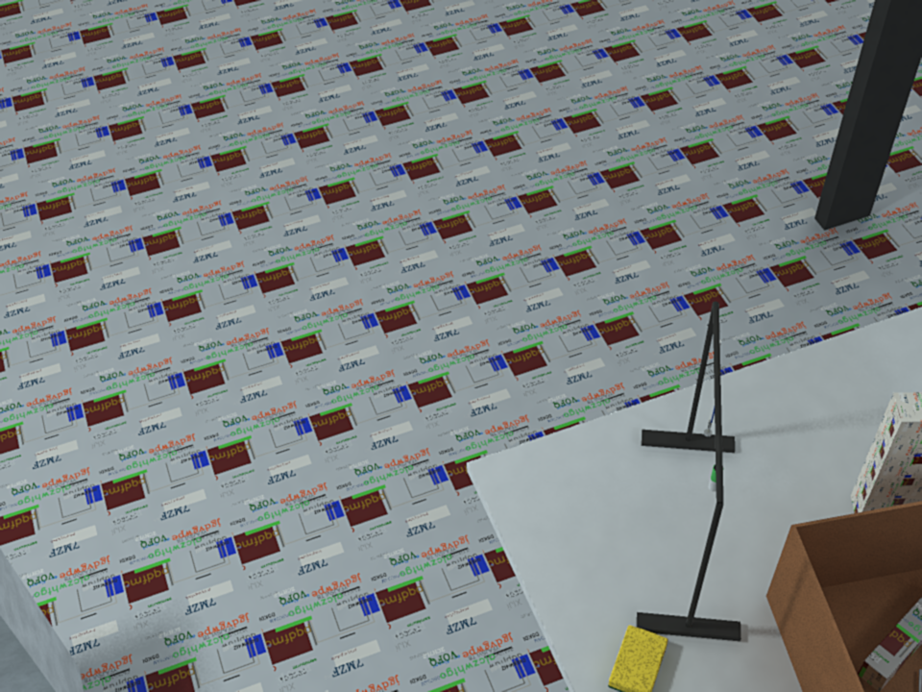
Q: Which has the lower depth value, the spot at column 346, row 433 or the spot at column 819, row 576?
A: The spot at column 819, row 576
Q: How far would I have to move to get from the sponge at column 638, row 661 to the spot at column 806, row 542 in a straight line, in feet? Round it.
A: 1 foot
Q: Work out how far the spot at column 861, row 178 is from the camera's viewpoint. Answer in feet. Round it.
A: 11 feet
Q: Determine whether the sponge at column 638, row 661 is positioned at a distance of less than 3 feet from the camera. Write 1 for yes and 0 for no.
A: 0
